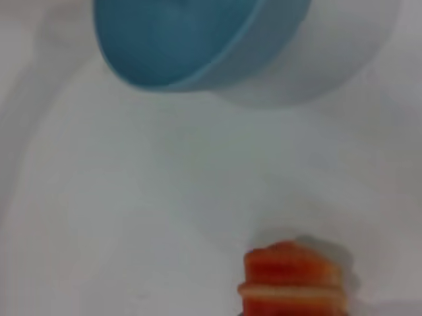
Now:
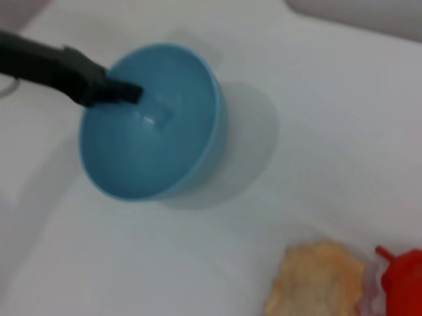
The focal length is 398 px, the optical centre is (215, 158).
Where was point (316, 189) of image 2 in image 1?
[394, 93]
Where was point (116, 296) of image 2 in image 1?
[137, 242]
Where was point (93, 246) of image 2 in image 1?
[102, 183]
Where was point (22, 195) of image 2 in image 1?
[11, 126]
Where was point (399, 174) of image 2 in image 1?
out of view
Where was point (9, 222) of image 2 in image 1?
[0, 159]
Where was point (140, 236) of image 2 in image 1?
[159, 168]
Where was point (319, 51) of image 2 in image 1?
out of view
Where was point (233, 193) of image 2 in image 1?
[275, 107]
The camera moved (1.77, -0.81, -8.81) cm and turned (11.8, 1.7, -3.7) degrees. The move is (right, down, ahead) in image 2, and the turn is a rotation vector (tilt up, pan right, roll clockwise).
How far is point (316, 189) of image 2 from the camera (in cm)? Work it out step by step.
In image 1: (394, 93)
Lens distortion: small
Corrected for the turn = (394, 93) rotated by (-11.8, -1.7, 3.7) degrees = (380, 187)
Disparity in x = 380 - 316 = 64 px
Pixels from centre = 380 - 215 = 165 px
Depth = (focal length * move right - pixels from centre * move ahead) / disparity = (398 * 1.77 - 165 * (-8.81)) / 64 = (704.46 - (-1453.65)) / 64 = 2158.11 / 64 = 33.7 cm
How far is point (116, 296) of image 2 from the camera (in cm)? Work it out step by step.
In image 1: (137, 242)
Lens distortion: small
Corrected for the turn = (137, 242) rotated by (-11.8, -1.7, 3.7) degrees = (110, 328)
Disparity in y = 328 - 296 = 32 px
Pixels from centre = 328 - 158 = 170 px
Depth = (focal length * move down - pixels from centre * move ahead) / disparity = (398 * (-0.81) - 170 * (-8.81)) / 32 = (-322.38 - (-1497.7)) / 32 = 1175.32 / 32 = 36.7 cm
